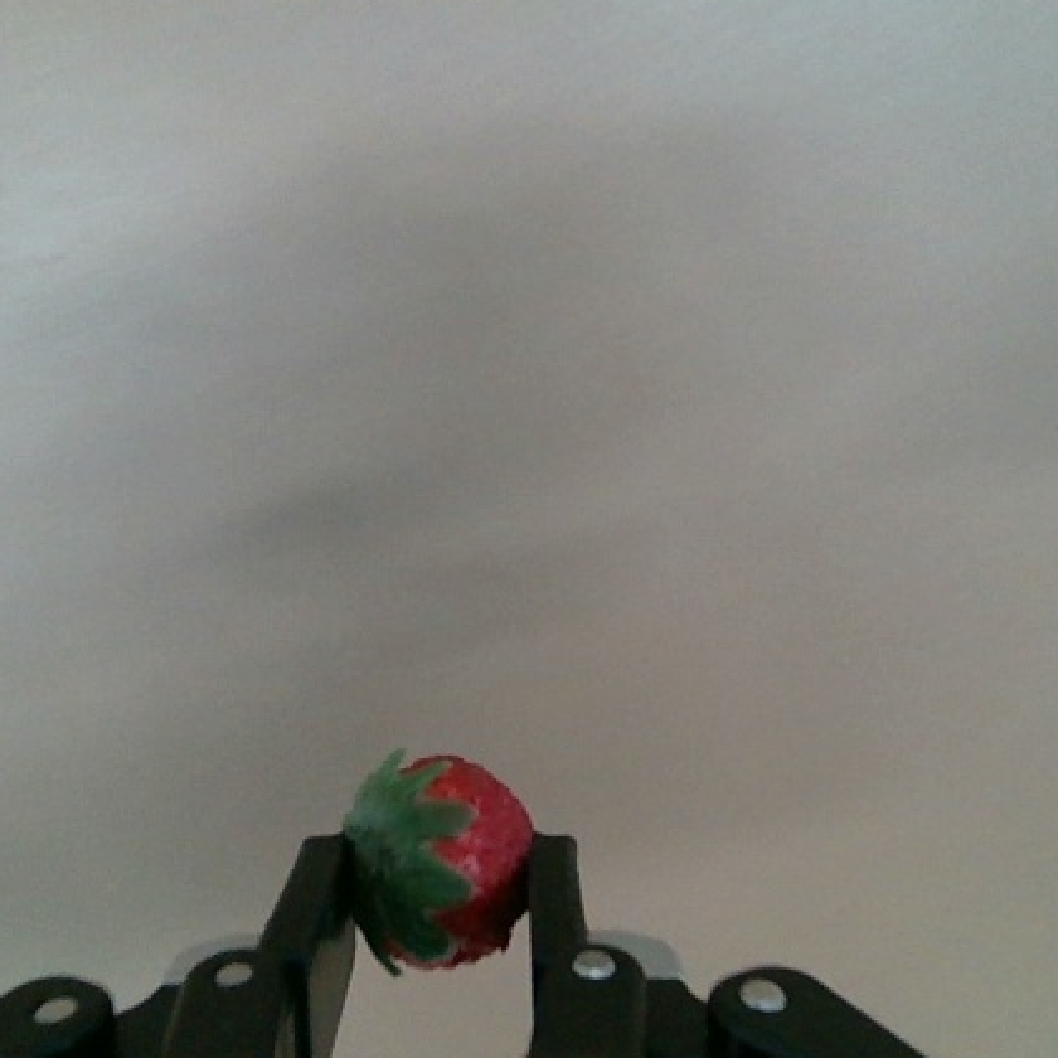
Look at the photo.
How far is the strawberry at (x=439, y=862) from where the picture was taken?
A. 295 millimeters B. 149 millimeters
B. 149 millimeters
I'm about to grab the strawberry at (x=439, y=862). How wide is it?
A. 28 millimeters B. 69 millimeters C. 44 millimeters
A. 28 millimeters
